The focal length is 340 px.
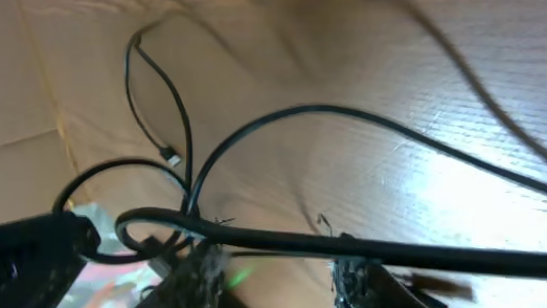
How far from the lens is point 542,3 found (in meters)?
0.140

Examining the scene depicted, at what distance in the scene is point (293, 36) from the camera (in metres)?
0.232

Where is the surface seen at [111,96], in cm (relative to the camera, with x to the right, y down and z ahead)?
(-24.6, -8.7, 50.7)

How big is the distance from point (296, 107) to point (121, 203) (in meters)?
0.552

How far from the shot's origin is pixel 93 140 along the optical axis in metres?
0.657

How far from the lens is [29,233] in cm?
12.8

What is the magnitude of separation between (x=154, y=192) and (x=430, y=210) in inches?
16.89

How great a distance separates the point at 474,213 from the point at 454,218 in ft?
0.041

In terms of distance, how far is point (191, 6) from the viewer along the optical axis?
0.971 ft

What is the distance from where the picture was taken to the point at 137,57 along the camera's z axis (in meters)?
0.401

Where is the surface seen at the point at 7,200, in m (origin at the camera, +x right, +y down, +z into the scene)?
(-0.596, 0.104, 0.745)

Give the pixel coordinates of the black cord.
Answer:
(439, 256)

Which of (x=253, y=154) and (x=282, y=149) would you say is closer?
(x=282, y=149)

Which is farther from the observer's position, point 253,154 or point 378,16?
point 253,154

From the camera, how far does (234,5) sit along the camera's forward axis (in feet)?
0.853

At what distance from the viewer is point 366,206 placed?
0.808ft

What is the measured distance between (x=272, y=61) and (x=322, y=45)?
0.159 ft

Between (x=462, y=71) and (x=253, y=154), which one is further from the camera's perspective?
(x=253, y=154)
